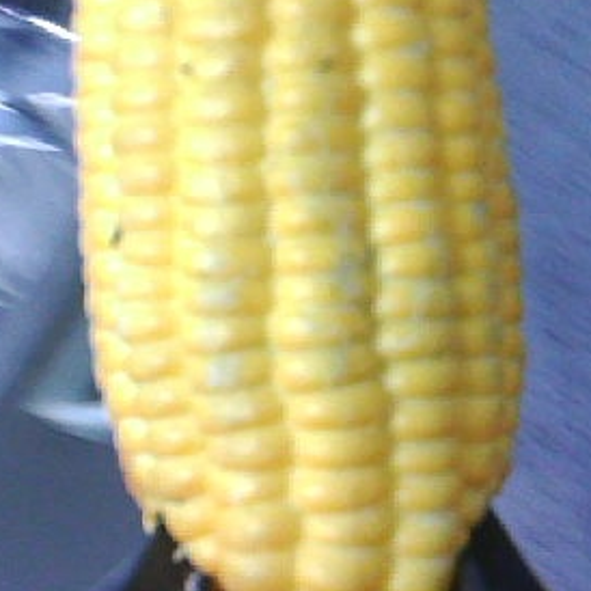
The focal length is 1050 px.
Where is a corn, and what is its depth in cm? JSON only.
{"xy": [298, 208], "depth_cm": 8.4}
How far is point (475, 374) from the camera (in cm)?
8.9
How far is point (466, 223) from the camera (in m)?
0.09
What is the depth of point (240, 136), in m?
0.08
